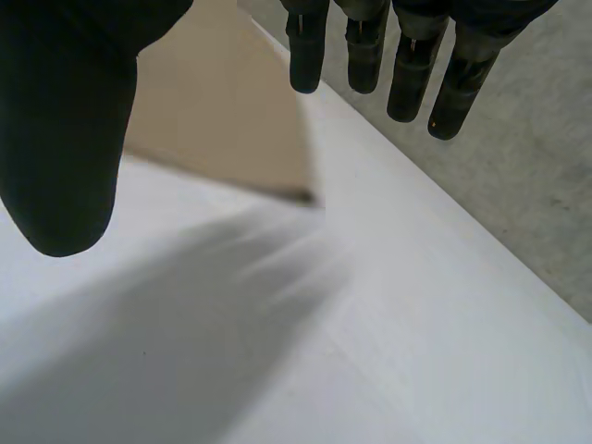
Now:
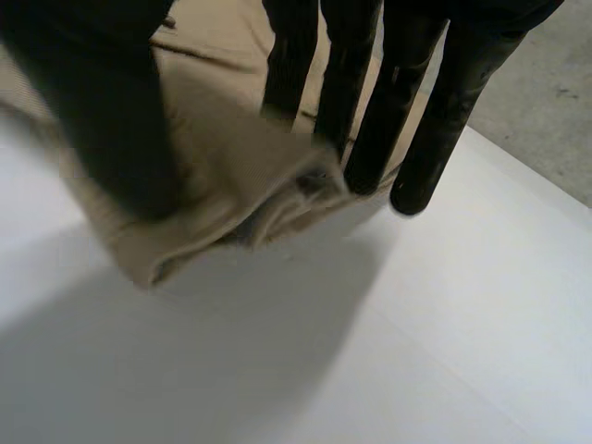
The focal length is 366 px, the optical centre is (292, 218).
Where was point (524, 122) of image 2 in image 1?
[520, 221]
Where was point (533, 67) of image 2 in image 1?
[533, 177]
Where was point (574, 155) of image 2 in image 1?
[562, 258]
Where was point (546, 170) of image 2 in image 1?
[536, 266]
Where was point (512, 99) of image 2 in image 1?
[513, 200]
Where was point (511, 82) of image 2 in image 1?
[513, 186]
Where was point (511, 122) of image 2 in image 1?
[510, 219]
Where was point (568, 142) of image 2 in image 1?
[557, 246]
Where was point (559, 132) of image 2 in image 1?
[550, 235]
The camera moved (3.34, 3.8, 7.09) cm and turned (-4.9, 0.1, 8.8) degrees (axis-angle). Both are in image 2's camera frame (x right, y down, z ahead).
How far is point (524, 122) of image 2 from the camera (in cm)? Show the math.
In image 1: (520, 221)
Lens distortion: small
Without the rotation = (520, 221) rotated by (4.9, -0.1, -8.8) degrees = (516, 155)
Shift in y = 155 - 122 = 33 px
Pixels from centre = 155 - 218 = -63 px
Depth = (focal length * move down - pixels from centre * move ahead) / shift = (366 * 3.8 - (-63) * 7.09) / 33 = (1390.8 - (-446.67)) / 33 = 1837.47 / 33 = 55.7 cm
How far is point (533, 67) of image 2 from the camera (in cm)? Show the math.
In image 1: (533, 177)
Lens distortion: small
Without the rotation = (533, 177) rotated by (4.9, -0.1, -8.8) degrees = (525, 108)
Shift in y = 108 - 67 = 41 px
Pixels from centre = 108 - 218 = -110 px
Depth = (focal length * move down - pixels from centre * move ahead) / shift = (366 * 3.8 - (-110) * 7.09) / 41 = (1390.8 - (-779.9)) / 41 = 2170.7 / 41 = 52.9 cm
